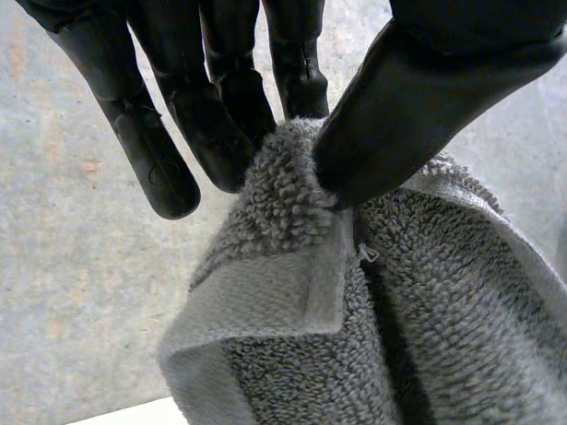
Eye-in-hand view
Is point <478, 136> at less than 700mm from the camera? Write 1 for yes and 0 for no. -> 0
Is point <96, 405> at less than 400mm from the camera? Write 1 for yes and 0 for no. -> 0
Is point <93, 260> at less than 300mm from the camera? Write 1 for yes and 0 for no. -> 0
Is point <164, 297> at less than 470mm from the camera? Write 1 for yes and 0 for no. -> 0
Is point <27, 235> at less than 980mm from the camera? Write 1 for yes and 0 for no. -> 1
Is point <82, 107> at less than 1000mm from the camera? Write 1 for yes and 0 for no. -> 1
